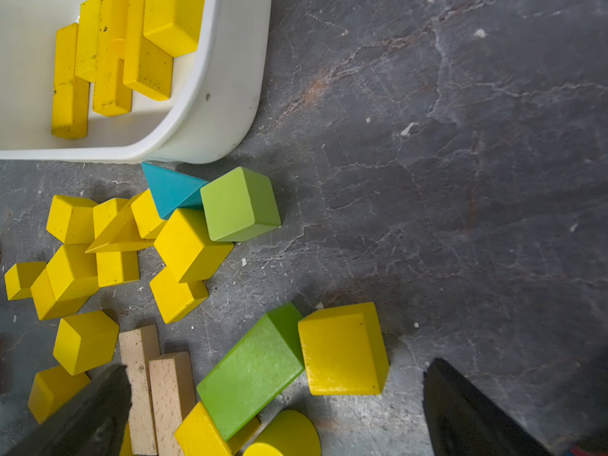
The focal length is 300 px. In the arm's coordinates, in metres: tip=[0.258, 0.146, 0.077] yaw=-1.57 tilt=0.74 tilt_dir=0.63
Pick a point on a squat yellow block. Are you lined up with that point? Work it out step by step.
Squat yellow block: pixel (342, 351)
Going straight down, the gripper lands at: (315, 353)
Offset right in the image ≈ 0.012 m
Offset up in the image ≈ 0.002 m
Image right, in the arm's axes = (cos(yaw), sin(yaw)) = (cos(-1.57), sin(-1.57)) = (0.001, -1.000)
Image up, in the arm's axes = (-sin(yaw), cos(yaw)) = (1.000, 0.001)
Move = offset right * image right + offset up * image up = 0.012 * (0.001, -1.000) + 0.002 * (1.000, 0.001) = (0.002, -0.012) m
New position = tip + move = (0.258, 0.146) + (0.002, -0.012) = (0.260, 0.134) m
Distance to move = sqrt(0.002^2 + (-0.012)^2) = 0.012 m
Lined up (within 0.02 m)? 0.012 < 0.02, so yes
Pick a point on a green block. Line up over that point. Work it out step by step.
Green block: pixel (250, 374)
Going straight down, the gripper lands at: (315, 353)
Offset right in the image ≈ -0.034 m
Offset up in the image ≈ -0.014 m
Image right, in the arm's axes = (cos(yaw), sin(yaw)) = (cos(-1.57), sin(-1.57)) = (0.001, -1.000)
Image up, in the arm's axes = (-sin(yaw), cos(yaw)) = (1.000, 0.001)
Move = offset right * image right + offset up * image up = -0.034 * (0.001, -1.000) + (-0.014) * (1.000, 0.001) = (-0.014, 0.034) m
New position = tip + move = (0.258, 0.146) + (-0.014, 0.034) = (0.244, 0.180) m
Distance to move = sqrt((-0.014)^2 + 0.034^2) = 0.037 m
Lined up before the move (within 0.02 m)? 0.037 >= 0.02, so no
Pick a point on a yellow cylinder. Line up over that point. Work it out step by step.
Yellow cylinder: pixel (282, 452)
Going straight down, the gripper lands at: (315, 353)
Offset right in the image ≈ -0.017 m
Offset up in the image ≈ -0.043 m
Image right, in the arm's axes = (cos(yaw), sin(yaw)) = (cos(-1.57), sin(-1.57)) = (0.001, -1.000)
Image up, in the arm's axes = (-sin(yaw), cos(yaw)) = (1.000, 0.001)
Move = offset right * image right + offset up * image up = -0.017 * (0.001, -1.000) + (-0.043) * (1.000, 0.001) = (-0.043, 0.017) m
New position = tip + move = (0.258, 0.146) + (-0.043, 0.017) = (0.215, 0.163) m
Distance to move = sqrt((-0.043)^2 + 0.017^2) = 0.046 m
Lined up before the move (within 0.02 m)? 0.046 >= 0.02, so no
